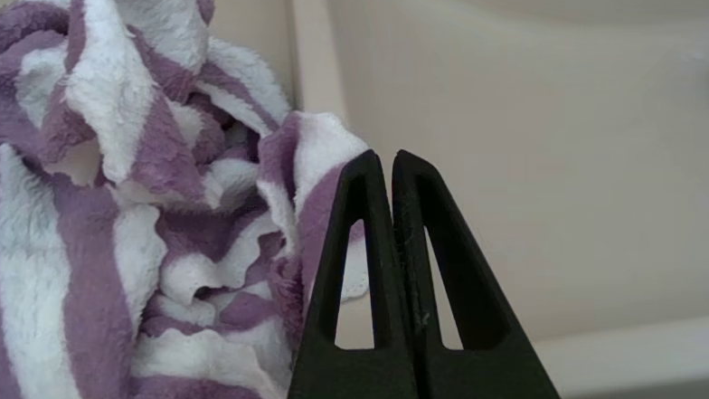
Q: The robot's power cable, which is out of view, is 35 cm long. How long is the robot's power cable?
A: 35 cm
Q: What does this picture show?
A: A closed black gripper points at a smooth pale surface with a raised edge, with a crumpled purple and white striped cloth on the left.
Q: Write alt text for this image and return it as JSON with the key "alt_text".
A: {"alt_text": "Black gripper fingers beside a bunched-up purple and white striped cloth, over a smooth off-white surface"}
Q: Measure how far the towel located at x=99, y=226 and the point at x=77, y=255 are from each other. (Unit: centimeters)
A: 1.2
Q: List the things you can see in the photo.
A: A striped fluffy cloth, a black two-fingered gripper and a smooth off-white surface with a raised edge.
